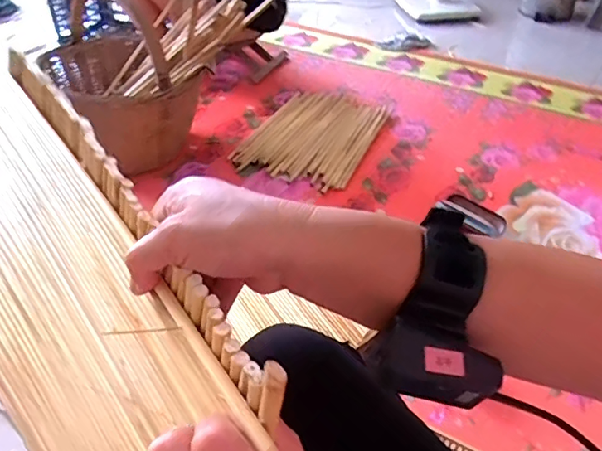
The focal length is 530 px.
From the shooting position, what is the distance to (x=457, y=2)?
80.11 inches

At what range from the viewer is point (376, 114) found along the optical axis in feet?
4.880

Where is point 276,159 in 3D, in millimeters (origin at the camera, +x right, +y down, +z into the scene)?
(-65, -174, 1396)

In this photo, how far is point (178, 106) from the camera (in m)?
1.350

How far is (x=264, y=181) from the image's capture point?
1.284 metres

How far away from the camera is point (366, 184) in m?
1.349

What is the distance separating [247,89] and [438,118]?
0.644 metres

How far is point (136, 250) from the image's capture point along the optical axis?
0.284m

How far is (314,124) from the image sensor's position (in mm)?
1492

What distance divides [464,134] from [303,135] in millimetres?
456

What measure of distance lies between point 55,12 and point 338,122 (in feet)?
3.638

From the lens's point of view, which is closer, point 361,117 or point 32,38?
point 361,117

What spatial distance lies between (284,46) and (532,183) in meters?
1.041

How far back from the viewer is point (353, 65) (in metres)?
1.799

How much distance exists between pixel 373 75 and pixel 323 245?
60.91 inches

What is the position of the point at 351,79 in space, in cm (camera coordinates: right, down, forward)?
(16.5, -48.2, 174.0)

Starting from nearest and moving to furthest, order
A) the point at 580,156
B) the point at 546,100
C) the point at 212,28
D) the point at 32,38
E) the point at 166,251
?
the point at 166,251 → the point at 212,28 → the point at 580,156 → the point at 546,100 → the point at 32,38

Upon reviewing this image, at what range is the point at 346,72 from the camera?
1.765 meters

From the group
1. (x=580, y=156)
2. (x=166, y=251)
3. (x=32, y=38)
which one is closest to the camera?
(x=166, y=251)

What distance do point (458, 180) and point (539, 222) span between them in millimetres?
214

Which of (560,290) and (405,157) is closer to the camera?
(560,290)

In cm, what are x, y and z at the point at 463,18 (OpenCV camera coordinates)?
(62.6, -79.9, 204.1)

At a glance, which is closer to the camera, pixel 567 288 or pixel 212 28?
pixel 567 288
